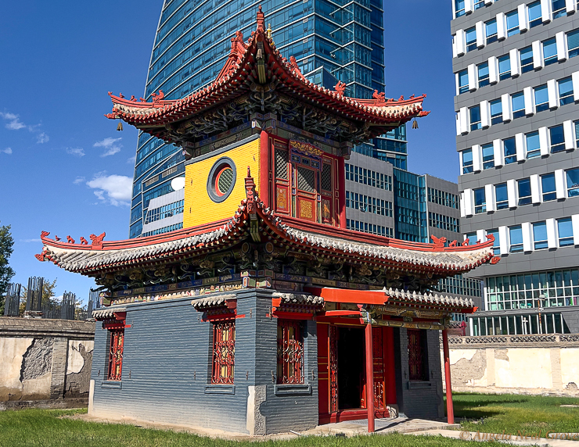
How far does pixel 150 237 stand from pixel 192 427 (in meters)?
6.05

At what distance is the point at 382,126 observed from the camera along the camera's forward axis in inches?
816

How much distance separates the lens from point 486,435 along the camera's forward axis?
47.2ft

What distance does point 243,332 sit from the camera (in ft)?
50.2

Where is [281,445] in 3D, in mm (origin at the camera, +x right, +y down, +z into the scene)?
(-172, 4670, 12453)

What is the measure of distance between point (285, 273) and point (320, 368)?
9.65 feet

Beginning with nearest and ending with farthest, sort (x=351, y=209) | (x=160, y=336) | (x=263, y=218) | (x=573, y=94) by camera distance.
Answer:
1. (x=263, y=218)
2. (x=160, y=336)
3. (x=573, y=94)
4. (x=351, y=209)

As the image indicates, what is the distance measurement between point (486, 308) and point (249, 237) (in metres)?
32.1

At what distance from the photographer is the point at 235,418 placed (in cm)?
1505

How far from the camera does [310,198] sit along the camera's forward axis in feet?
62.3

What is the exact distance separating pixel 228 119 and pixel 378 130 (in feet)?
18.5

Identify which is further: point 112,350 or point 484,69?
point 484,69

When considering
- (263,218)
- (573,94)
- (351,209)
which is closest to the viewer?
(263,218)

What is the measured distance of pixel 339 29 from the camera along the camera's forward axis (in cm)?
7912

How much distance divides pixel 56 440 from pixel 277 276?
652 centimetres

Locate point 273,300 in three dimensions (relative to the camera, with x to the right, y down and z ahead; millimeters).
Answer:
(-417, 2005, 15445)

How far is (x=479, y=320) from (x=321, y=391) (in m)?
29.9

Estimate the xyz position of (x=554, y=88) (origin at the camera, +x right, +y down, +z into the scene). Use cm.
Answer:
(1789, -912, 4009)

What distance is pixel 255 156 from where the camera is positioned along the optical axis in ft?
58.9

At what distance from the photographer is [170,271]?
1802 centimetres

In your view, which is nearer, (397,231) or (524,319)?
(524,319)

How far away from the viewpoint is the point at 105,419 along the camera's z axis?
1839cm

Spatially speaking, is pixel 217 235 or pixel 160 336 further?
pixel 160 336
